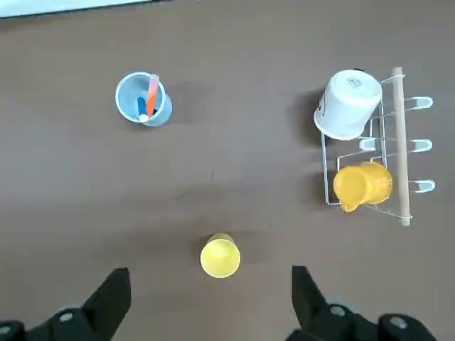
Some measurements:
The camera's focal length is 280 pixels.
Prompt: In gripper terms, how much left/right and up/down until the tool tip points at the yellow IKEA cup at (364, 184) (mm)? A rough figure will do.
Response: 224 mm to the right and 2 mm up, roughly.

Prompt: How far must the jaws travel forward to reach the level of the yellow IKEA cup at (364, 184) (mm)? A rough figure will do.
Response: About 283 mm.

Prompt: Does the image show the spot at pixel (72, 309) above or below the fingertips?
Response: The spot at pixel (72, 309) appears below the fingertips in the image.

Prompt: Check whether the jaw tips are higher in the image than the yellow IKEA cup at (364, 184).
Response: No.

